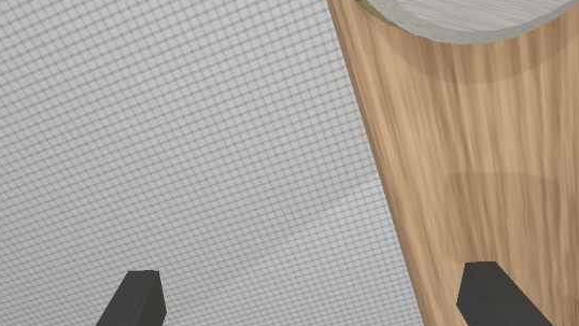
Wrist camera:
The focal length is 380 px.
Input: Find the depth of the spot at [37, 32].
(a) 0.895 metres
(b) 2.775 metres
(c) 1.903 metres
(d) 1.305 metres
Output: a
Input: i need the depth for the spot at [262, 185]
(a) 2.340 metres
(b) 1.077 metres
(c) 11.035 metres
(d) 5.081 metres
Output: b
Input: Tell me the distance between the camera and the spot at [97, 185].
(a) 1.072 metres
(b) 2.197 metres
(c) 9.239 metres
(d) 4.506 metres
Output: a
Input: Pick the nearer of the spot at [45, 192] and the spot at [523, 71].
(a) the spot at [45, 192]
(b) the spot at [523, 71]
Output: b
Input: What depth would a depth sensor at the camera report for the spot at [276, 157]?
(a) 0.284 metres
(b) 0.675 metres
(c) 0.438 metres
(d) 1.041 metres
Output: d
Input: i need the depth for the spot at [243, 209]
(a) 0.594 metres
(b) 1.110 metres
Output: b
